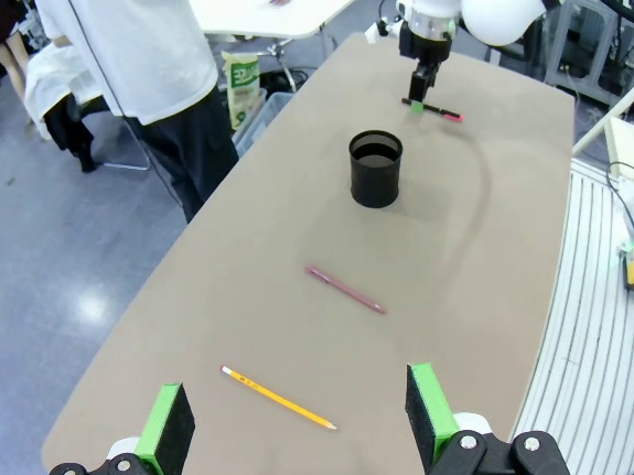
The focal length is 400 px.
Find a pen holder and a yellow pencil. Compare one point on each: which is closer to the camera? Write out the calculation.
Pen holder: pixel (374, 149), depth ≈ 62.2 cm
Yellow pencil: pixel (232, 374), depth ≈ 54.5 cm
Comparison: 54.5 < 62.2
Answer: yellow pencil
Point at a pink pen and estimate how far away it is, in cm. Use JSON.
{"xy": [313, 270], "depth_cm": 60.8}
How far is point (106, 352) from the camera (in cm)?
59.5
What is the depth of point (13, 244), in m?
2.105
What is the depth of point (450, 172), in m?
0.667
